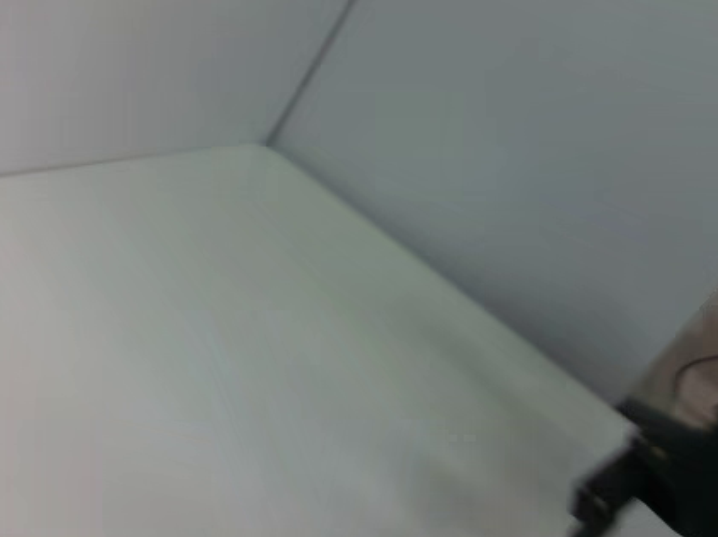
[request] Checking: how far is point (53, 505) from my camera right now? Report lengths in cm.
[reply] 42.7cm
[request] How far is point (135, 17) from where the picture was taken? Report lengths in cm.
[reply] 61.7cm
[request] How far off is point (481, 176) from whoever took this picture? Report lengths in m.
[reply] 0.849m
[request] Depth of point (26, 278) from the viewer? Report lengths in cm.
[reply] 55.0cm
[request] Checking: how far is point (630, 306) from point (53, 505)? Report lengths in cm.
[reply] 53.2cm
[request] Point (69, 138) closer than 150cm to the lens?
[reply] Yes
